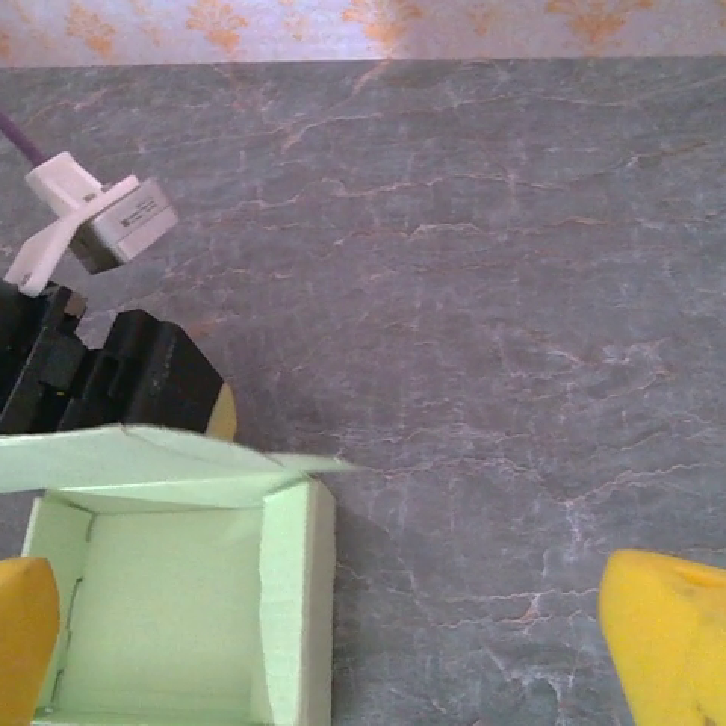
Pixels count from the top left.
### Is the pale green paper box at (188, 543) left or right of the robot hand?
left

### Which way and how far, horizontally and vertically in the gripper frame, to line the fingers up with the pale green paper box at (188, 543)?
left by 0.072 metres and down by 0.151 metres

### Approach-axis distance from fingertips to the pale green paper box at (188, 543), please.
0.168 metres

